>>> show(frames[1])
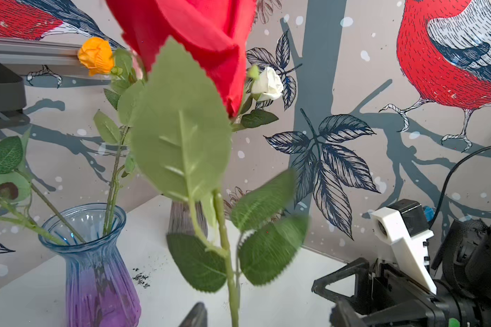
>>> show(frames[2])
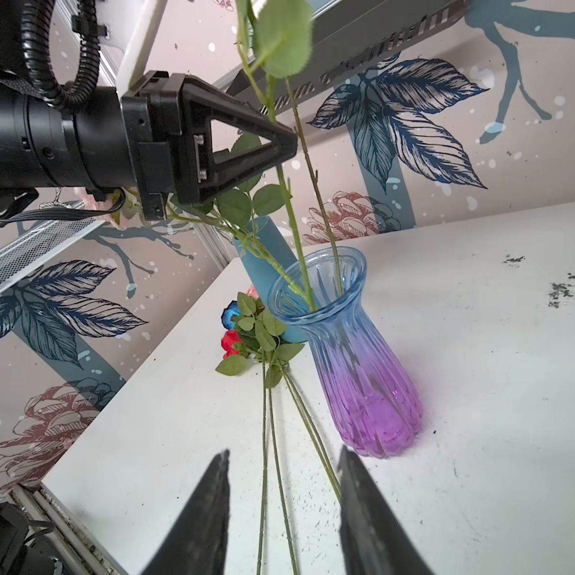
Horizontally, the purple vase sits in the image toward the right.
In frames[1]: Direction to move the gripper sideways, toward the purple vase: left.
